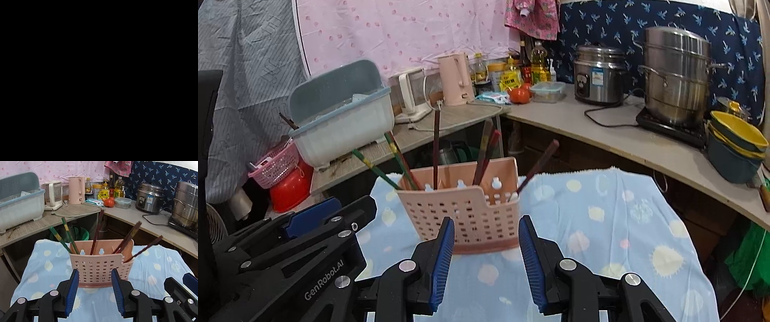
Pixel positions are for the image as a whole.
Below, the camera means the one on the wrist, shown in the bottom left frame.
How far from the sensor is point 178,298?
82 millimetres

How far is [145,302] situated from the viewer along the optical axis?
6.6 cm

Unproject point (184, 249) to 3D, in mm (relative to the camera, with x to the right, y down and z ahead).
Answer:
(501, 47, 523)

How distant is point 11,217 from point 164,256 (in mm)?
821

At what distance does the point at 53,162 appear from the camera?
0.71 m

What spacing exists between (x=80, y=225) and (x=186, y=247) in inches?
35.96

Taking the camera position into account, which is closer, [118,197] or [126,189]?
[118,197]

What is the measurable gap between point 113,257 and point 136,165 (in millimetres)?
1230

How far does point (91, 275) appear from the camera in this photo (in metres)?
0.33

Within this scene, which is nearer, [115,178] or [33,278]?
[33,278]

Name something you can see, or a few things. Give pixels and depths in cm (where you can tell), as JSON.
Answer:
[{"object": "rice cooker", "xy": [150, 198], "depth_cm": 84.4}, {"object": "blue-grey dish drainer box", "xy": [15, 211], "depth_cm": 48.4}, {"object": "pink perforated utensil caddy", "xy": [96, 267], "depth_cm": 30.4}, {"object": "stacked steel steamer pot", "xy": [190, 203]}, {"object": "L-shaped kitchen counter", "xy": [155, 227], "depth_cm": 70.5}, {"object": "pale blue cloth", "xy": [50, 267], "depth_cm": 39.9}]

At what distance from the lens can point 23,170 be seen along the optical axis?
0.57 meters

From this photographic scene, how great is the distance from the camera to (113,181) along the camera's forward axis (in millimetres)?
1103

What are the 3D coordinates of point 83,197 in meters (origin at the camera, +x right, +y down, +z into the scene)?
(-0.134, -0.388, 0.940)

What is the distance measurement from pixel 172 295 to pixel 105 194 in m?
1.07

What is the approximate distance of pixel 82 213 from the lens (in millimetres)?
754

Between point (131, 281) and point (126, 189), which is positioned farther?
point (126, 189)

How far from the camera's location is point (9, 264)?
1.723 feet
